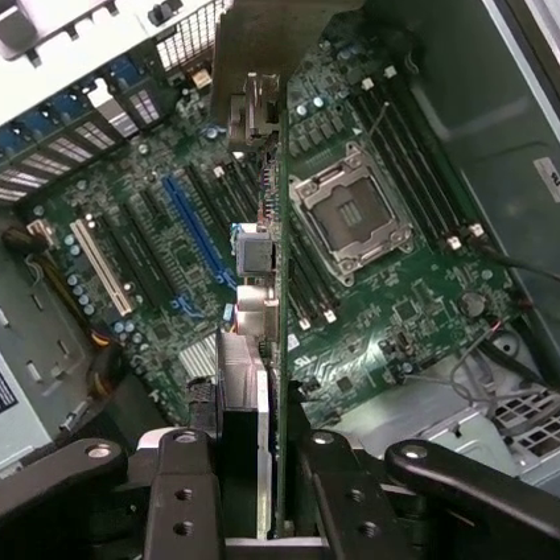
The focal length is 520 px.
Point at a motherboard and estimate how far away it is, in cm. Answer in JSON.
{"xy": [392, 292], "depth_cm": 42.7}
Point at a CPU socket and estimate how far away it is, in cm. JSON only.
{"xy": [349, 213], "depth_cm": 42.3}
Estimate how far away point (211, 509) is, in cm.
8.1
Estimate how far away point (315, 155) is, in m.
0.424
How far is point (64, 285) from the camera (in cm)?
42.3
